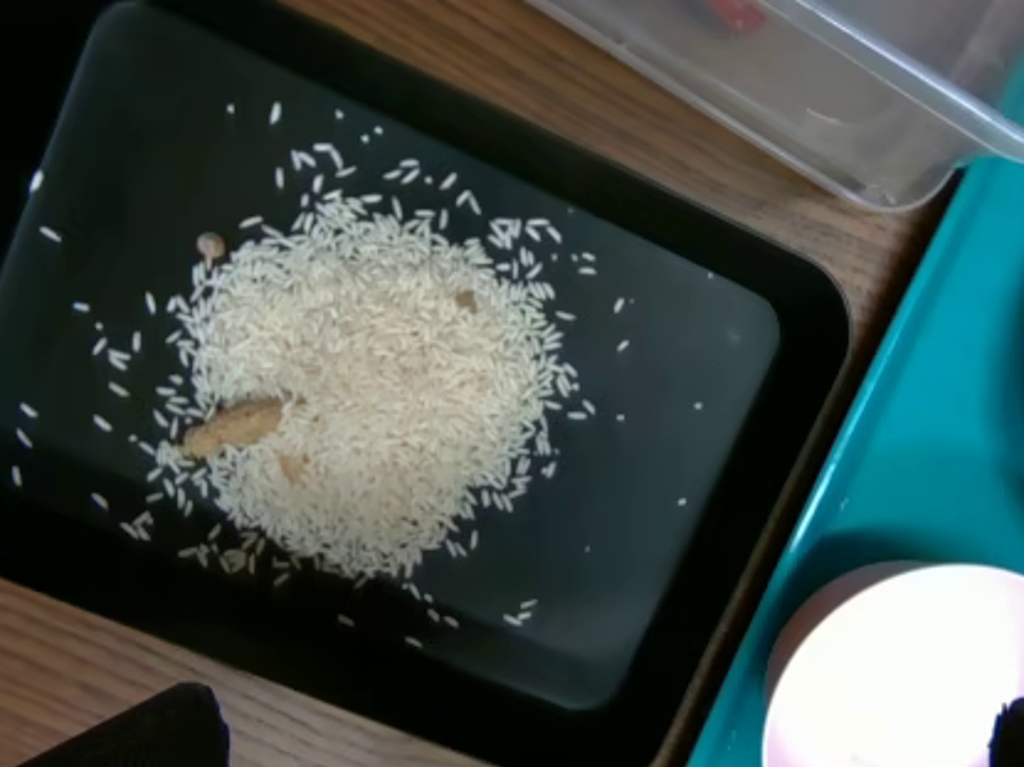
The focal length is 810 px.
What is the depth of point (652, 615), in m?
0.293
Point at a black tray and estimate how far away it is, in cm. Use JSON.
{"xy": [623, 543], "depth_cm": 28.9}
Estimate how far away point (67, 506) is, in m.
0.271
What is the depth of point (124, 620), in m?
0.243
